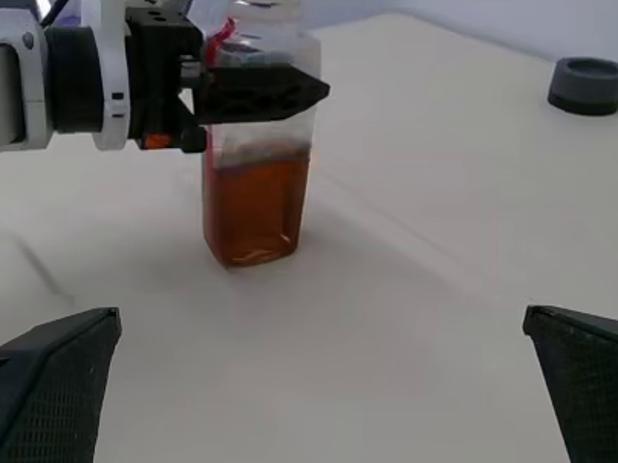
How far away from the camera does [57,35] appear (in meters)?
0.262

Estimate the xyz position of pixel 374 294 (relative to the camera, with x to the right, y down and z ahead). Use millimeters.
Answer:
(35, 35, 329)

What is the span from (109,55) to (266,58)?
0.240 feet

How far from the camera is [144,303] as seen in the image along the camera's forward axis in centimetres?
31.4

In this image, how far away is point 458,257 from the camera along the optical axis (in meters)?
0.361

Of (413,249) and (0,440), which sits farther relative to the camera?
(413,249)

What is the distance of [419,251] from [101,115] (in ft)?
0.644

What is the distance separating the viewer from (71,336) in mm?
81

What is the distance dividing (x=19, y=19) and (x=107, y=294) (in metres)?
0.142

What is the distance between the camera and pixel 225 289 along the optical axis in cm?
32.7

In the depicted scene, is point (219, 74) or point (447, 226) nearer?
point (219, 74)

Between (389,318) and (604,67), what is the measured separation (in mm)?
410

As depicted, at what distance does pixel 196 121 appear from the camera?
0.292 m

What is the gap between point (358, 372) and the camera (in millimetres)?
278

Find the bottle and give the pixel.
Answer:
(257, 194)

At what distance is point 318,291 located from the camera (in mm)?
330

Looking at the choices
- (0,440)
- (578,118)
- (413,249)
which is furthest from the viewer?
(578,118)

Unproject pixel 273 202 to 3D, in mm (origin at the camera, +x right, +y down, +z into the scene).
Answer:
(-20, -15, 333)
